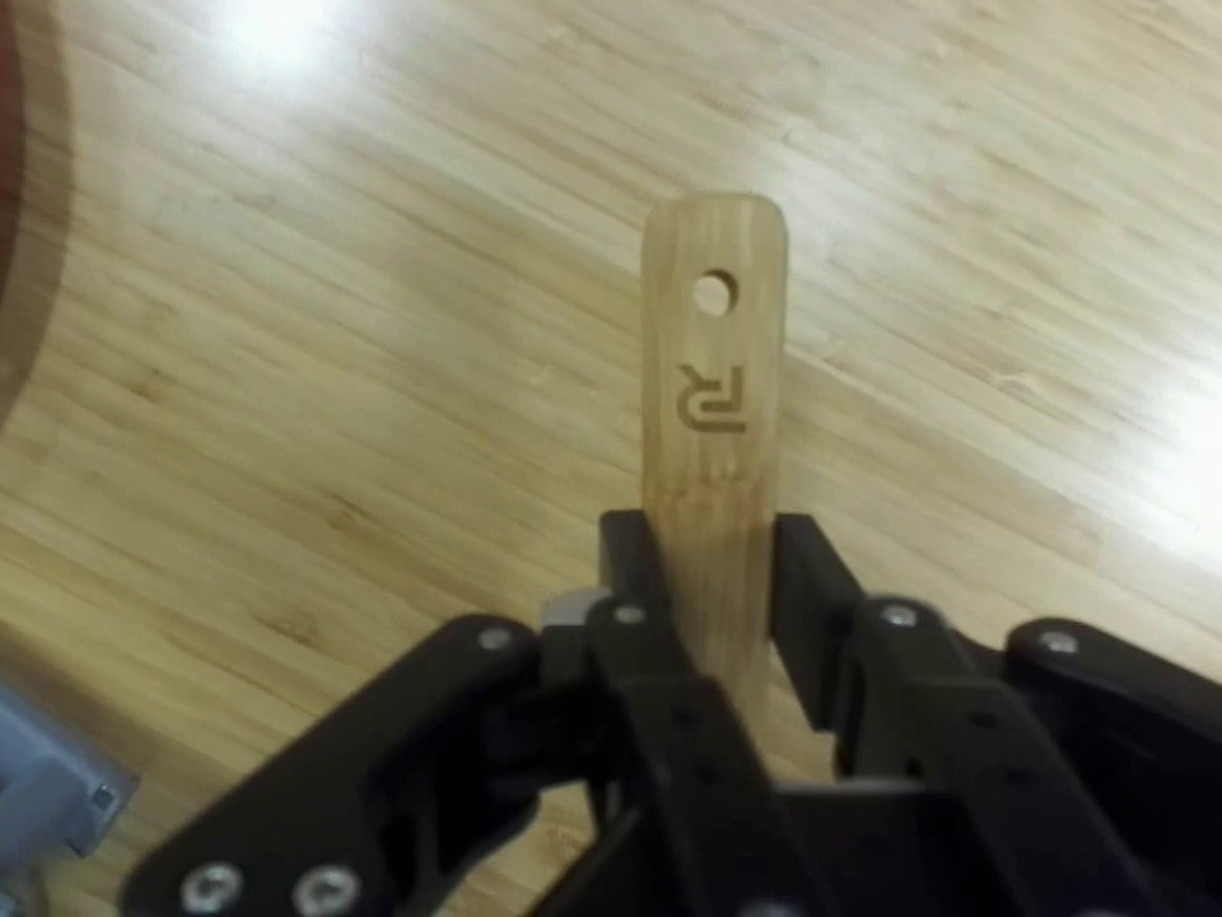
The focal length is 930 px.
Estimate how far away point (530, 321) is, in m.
0.231
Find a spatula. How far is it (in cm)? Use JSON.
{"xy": [712, 434], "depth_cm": 15.8}
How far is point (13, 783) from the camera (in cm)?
19.8
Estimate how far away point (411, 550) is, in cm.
23.8
